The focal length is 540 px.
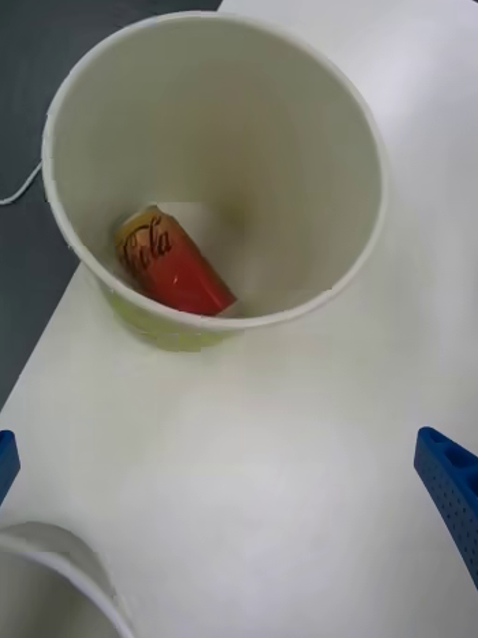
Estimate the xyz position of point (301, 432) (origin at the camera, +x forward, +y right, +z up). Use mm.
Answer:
(526, 60, -109)

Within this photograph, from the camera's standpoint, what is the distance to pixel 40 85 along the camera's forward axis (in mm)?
1387

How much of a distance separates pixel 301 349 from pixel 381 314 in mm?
100

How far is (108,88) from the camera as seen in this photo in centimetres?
34.5

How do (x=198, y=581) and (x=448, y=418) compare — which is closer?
(x=198, y=581)

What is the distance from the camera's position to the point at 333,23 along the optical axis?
664mm

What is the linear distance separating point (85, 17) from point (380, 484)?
1.51m

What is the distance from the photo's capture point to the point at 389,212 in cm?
61.0

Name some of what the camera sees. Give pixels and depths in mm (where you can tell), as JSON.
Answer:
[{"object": "green bin", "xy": [347, 148], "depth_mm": 365}, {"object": "red-orange can", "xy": [175, 262]}]

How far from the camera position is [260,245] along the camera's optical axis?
0.52 meters

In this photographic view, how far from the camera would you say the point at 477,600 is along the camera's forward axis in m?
0.52

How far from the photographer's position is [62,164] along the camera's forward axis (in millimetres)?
313

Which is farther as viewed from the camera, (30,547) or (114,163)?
(114,163)

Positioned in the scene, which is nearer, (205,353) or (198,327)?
(198,327)

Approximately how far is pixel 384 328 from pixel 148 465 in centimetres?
27.8

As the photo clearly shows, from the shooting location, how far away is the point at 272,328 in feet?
1.79

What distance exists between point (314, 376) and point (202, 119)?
269 millimetres

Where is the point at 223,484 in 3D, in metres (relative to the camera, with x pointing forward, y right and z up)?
(0.498, -0.015, -0.151)
